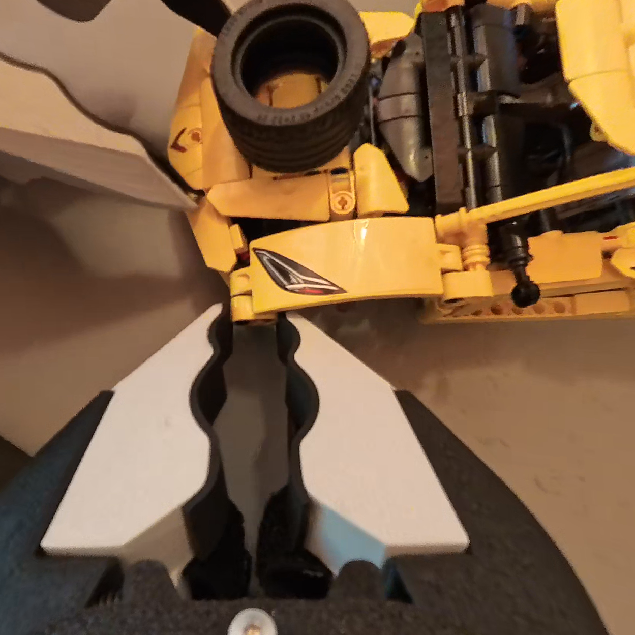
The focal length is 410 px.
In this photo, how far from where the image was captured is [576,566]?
0.519 feet

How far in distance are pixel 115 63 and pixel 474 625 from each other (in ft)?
0.740

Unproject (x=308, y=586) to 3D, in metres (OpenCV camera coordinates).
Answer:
(-0.005, 0.098, 0.140)

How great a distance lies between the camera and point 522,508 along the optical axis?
0.236ft

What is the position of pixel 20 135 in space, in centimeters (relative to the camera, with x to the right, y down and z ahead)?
(-7.5, -4.5, 9.6)

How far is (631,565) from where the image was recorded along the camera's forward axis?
0.161 metres

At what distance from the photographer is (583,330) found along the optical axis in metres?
0.181

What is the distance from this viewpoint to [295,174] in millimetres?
131

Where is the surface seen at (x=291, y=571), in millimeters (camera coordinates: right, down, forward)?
(-11, 93, 140)

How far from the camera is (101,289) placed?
155mm

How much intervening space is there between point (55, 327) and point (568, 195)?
173 mm

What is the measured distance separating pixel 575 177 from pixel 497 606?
13.0 cm

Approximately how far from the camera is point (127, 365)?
0.491 ft

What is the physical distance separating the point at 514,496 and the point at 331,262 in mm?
74

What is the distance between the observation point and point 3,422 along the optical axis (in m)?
0.137

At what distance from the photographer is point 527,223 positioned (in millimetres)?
139
